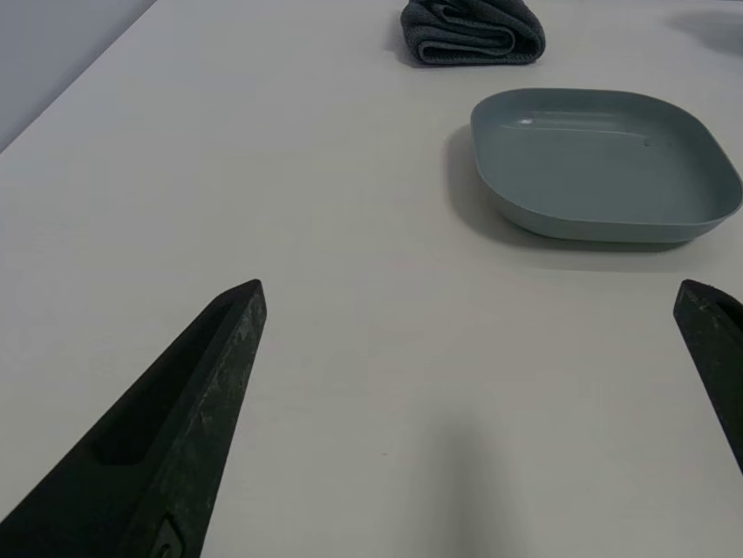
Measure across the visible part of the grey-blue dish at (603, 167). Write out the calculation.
True span ≈ 13.1 cm
Edge pixels: (477, 162), (734, 169)
Span in the image = √((734 − 477)² + (169 − 162)²) = 257 px
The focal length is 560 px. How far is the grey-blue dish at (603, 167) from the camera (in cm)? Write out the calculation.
Distance = focal length × true span / span in the image = 560 × 13.1 / 257 = 28.5 cm
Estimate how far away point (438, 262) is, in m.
0.263
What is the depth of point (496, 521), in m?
0.177
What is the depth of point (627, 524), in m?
0.177
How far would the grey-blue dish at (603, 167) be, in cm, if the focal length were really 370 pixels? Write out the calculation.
Distance = focal length × true span / span in the image = 370 × 13.1 / 257 = 18.9 cm
